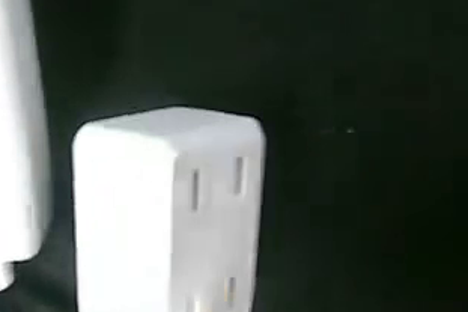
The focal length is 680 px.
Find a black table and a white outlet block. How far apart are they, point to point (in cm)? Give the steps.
Black table: pixel (465, 118), depth ≈ 11.8 cm
White outlet block: pixel (167, 231), depth ≈ 10.0 cm
Gap in the image plane ≈ 5.5 cm
Depth gap = 11.8 - 10.0 = 1.8 cm
Straight-line distance = sqrt(gap in the image plane^2 + depth gap^2) = sqrt(5.5^2 + 1.8^2) = 5.8 cm
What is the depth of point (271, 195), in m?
0.125
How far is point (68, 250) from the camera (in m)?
0.131
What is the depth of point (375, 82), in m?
0.117
